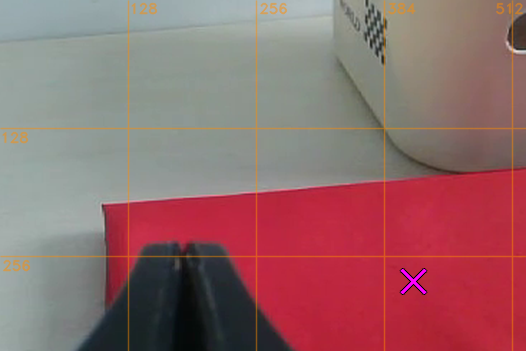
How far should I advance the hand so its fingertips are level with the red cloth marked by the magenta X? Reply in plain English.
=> Along where the gripper points, the separation between its tips and the red cloth marked by the magenta X is 21.0 cm.
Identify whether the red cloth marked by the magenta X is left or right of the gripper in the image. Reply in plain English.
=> The red cloth marked by the magenta X lies to the gripper's right.
